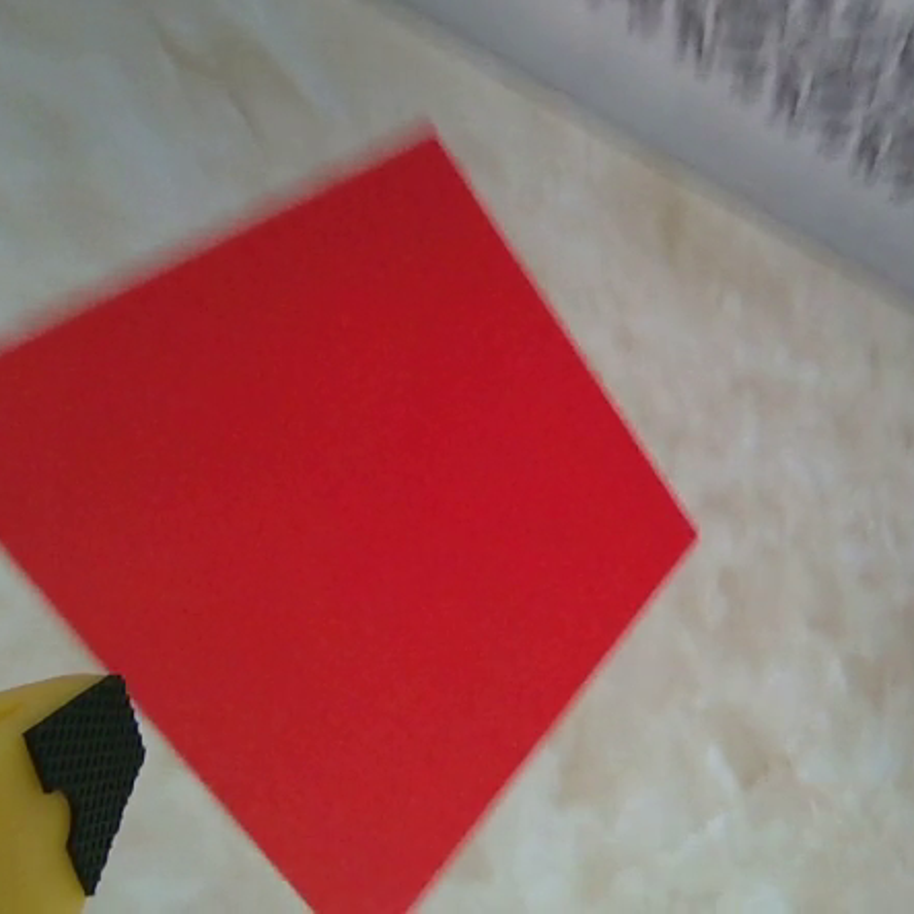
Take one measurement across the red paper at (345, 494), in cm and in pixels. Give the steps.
Actual size ≈ 18.4 cm
Edge pixels: (162, 274), (542, 731)
Size in the image = √((542 − 162)² + (731 − 274)²) = 594 px
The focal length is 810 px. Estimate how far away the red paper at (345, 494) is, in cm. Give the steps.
Distance from the camera = focal length × actual size ÷ size in the image = 810 × 18.4 ÷ 594 = 25.1 cm
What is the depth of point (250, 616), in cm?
22.2
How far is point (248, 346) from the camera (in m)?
0.24
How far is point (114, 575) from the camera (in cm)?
20.5
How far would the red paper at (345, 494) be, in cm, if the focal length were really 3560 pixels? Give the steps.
Distance from the camera = focal length × actual size ÷ size in the image = 3560 × 18.4 ÷ 594 = 110.3 cm
